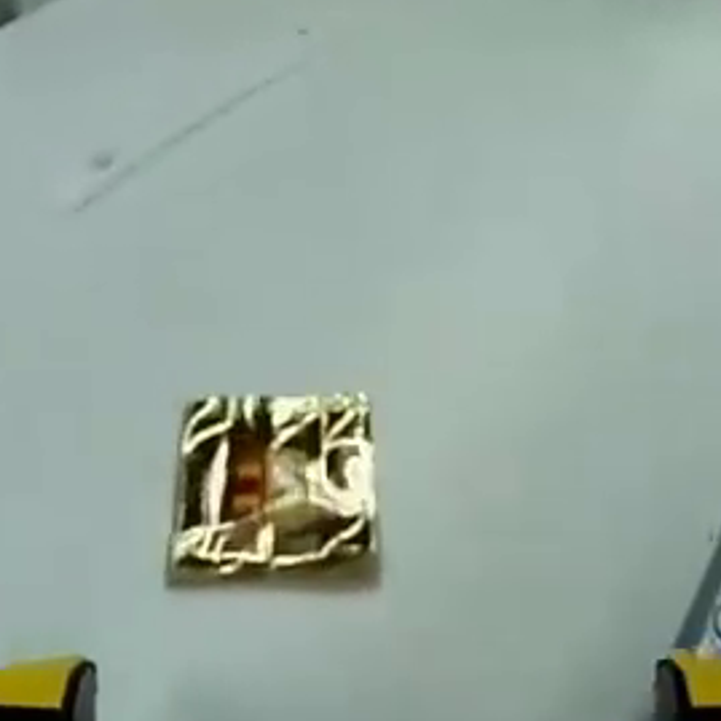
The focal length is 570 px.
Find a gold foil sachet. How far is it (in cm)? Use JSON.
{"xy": [274, 467], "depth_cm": 17.7}
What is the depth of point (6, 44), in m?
0.498
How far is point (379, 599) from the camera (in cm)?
15.4
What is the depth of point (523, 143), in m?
0.271
